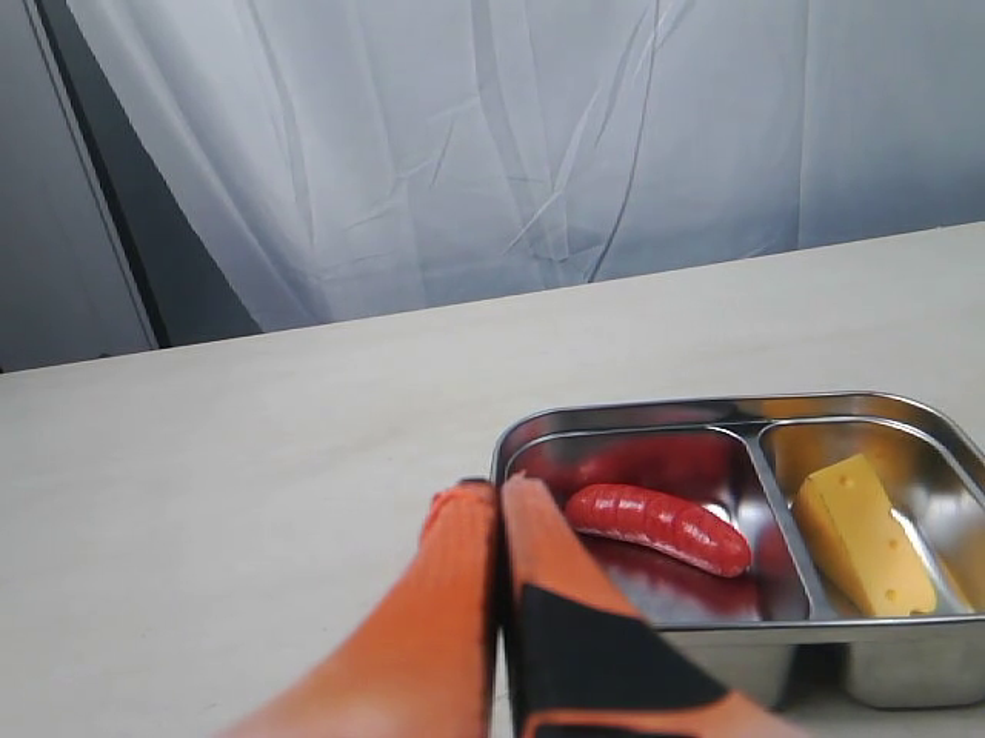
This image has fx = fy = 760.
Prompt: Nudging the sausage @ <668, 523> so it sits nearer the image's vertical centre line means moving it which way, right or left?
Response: Left

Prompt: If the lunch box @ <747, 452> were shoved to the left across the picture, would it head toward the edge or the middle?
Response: The middle

